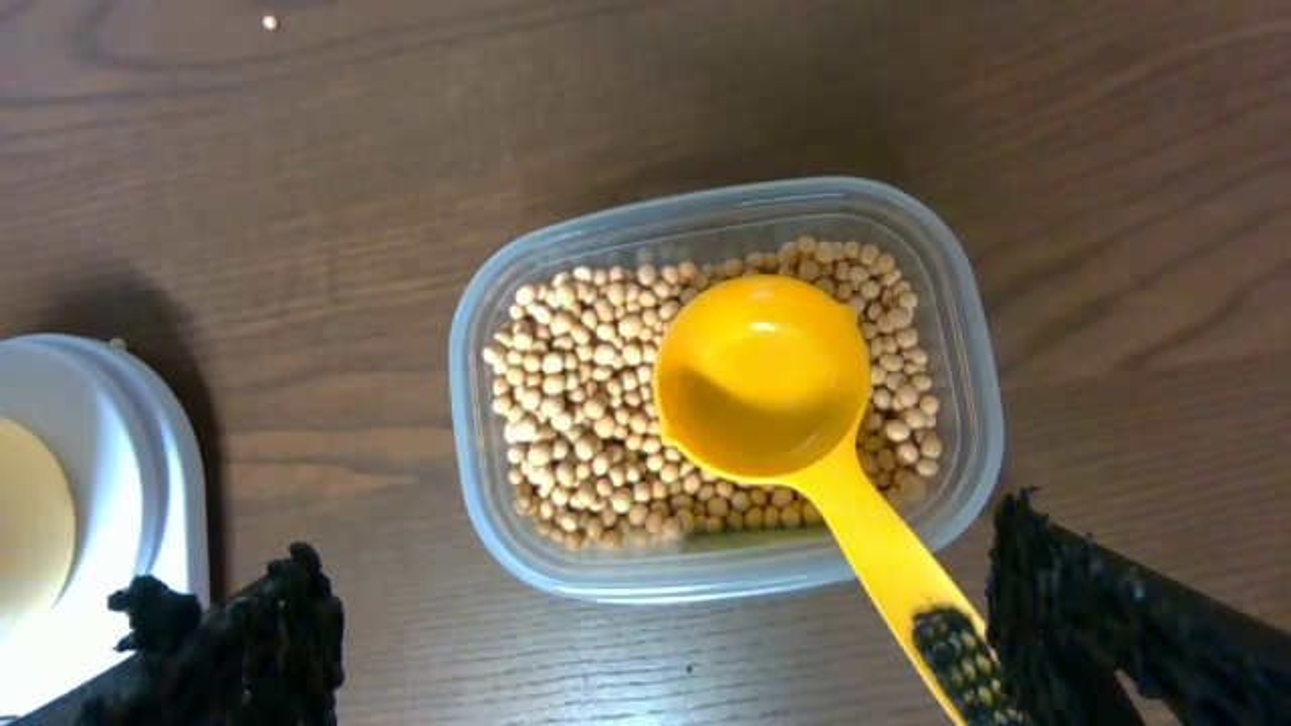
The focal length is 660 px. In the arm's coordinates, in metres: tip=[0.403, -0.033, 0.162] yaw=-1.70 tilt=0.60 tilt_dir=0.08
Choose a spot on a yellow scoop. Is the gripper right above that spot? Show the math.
Yellow scoop: pixel (763, 361)
Going straight down, the gripper lands at: (690, 527)
Offset right in the picture ≈ 0.023 m
Offset up in the picture ≈ 0.052 m
Picture right, in the arm's axes = (cos(yaw), sin(yaw)) = (cos(-1.70), sin(-1.70)) = (-0.129, -0.992)
Picture up, in the arm's axes = (-sin(yaw), cos(yaw)) = (0.992, -0.129)
Move = offset right · picture right + offset up · picture up = 0.023 · (-0.129, -0.992) + 0.052 · (0.992, -0.129) = (0.049, -0.030) m
New position = tip + move = (0.403, -0.033) + (0.049, -0.030) = (0.452, -0.063) m
Distance to move = √(0.049² + (-0.030)²) = 0.057 m
Lined up (within 0.02 m)? 0.057 ≥ 0.02, so no
